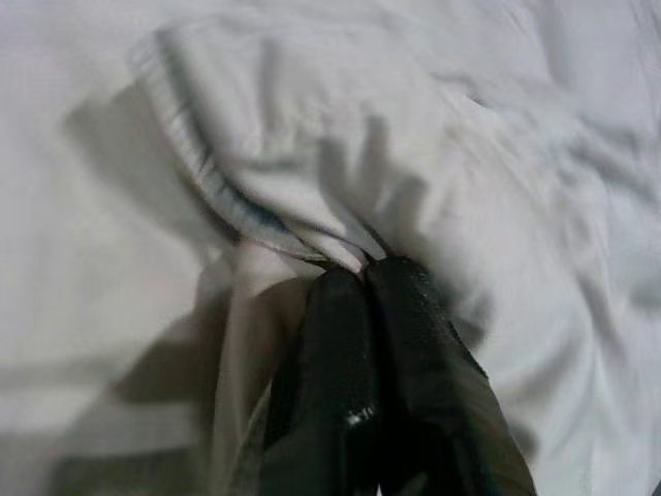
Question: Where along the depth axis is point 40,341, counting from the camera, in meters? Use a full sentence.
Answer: Along the camera's viewing axis, point 40,341 is 0.082 meters out.

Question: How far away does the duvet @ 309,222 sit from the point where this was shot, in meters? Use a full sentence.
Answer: The distance between the lens and the duvet @ 309,222 is 0.087 meters.

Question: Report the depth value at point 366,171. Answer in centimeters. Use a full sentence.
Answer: From where the picture was taken, point 366,171 is about 8.7 centimeters away.

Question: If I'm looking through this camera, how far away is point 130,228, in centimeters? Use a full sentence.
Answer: Point 130,228 is at a depth of 9.3 centimeters.

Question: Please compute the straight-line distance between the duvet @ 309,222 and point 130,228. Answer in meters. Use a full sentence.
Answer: Measured point to point, the duvet @ 309,222 and point 130,228 are 0.041 meters apart.

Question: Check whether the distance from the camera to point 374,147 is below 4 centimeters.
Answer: no

